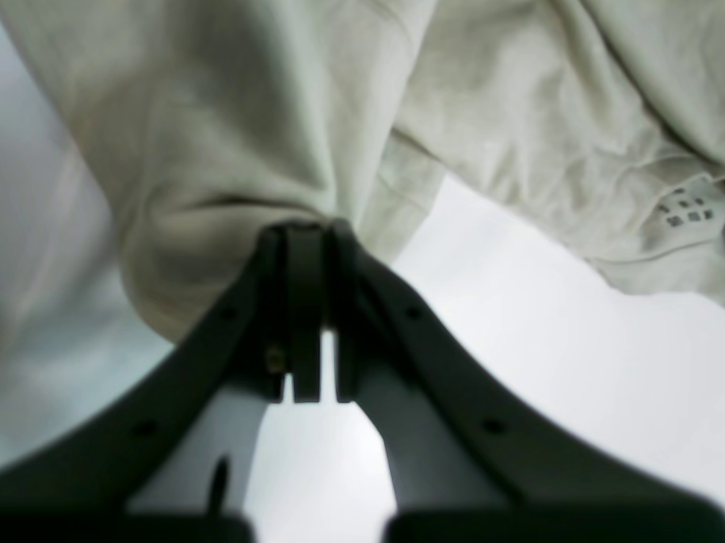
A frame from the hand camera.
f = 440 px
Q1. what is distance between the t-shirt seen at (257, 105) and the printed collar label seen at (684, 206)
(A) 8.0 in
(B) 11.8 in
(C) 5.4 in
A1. A

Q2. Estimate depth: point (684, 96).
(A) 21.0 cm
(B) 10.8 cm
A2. A

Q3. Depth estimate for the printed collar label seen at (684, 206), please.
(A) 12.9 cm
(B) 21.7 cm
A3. B

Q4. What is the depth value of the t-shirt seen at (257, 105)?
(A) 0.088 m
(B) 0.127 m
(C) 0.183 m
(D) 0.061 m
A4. B

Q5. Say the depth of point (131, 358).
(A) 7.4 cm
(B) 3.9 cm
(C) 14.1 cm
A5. C

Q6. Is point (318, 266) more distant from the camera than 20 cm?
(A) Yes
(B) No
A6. B

